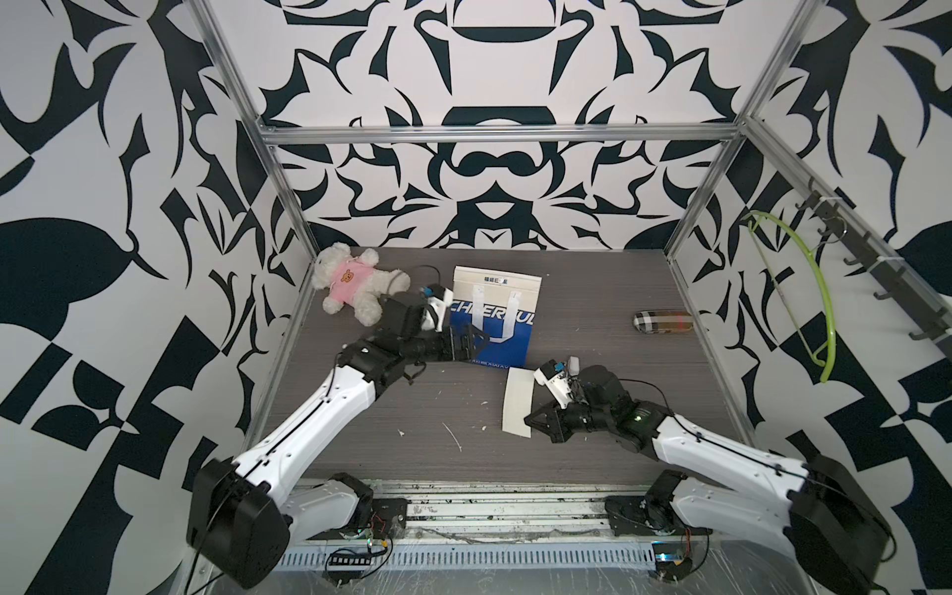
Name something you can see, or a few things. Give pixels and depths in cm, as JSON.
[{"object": "black electronics board", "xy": [340, 559], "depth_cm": 73.6}, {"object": "electronics board", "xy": [668, 556], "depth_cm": 71.5}, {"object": "green clothes hanger", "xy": [815, 356], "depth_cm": 71.1}]
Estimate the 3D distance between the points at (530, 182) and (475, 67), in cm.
33.5
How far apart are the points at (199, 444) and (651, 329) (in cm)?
108.2
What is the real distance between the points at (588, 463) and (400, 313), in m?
0.556
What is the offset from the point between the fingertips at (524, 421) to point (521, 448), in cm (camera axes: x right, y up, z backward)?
-0.1, -8.2, -5.6
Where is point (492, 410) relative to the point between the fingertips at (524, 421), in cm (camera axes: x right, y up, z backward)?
-6.3, -1.5, -11.6
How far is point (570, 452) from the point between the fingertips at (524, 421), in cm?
14.8
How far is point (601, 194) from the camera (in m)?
1.116
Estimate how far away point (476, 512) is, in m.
0.768
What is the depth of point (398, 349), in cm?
59.3
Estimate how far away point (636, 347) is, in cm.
102.5
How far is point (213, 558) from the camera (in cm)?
40.8
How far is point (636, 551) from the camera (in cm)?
72.0
